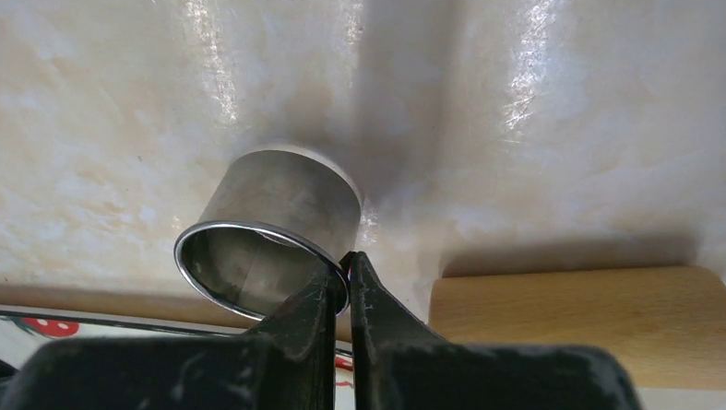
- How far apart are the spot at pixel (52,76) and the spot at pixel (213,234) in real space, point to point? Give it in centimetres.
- 7.6 centimetres.
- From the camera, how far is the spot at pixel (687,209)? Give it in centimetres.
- 12.8 centimetres.
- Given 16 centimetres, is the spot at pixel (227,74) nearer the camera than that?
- Yep.
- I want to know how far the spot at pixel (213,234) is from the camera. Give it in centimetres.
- 14.8 centimetres.
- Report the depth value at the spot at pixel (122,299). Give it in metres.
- 0.242 metres.
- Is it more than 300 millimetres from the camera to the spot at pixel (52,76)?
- Nope.
